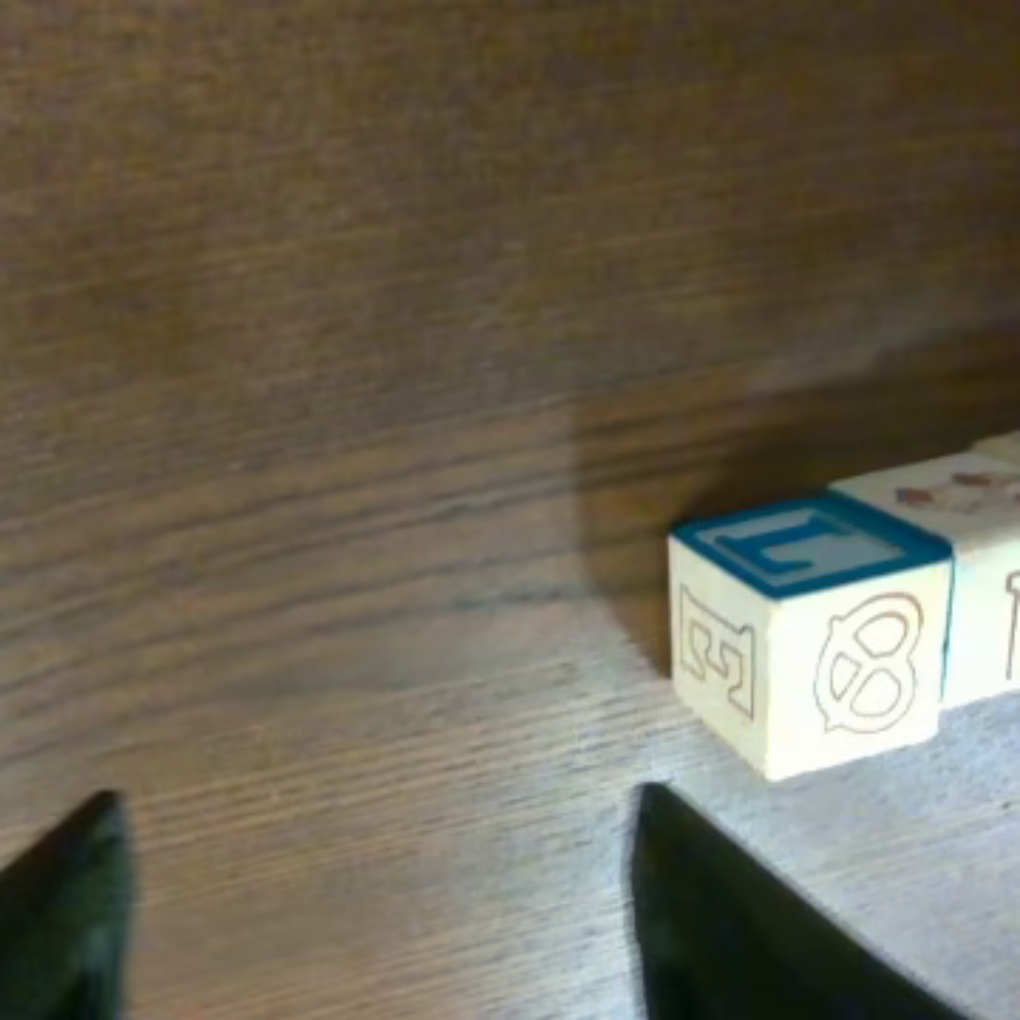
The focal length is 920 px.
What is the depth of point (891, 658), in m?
0.135
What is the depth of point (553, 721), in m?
0.162
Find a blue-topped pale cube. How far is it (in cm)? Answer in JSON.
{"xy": [811, 585], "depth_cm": 13.1}
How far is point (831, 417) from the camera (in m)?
0.157
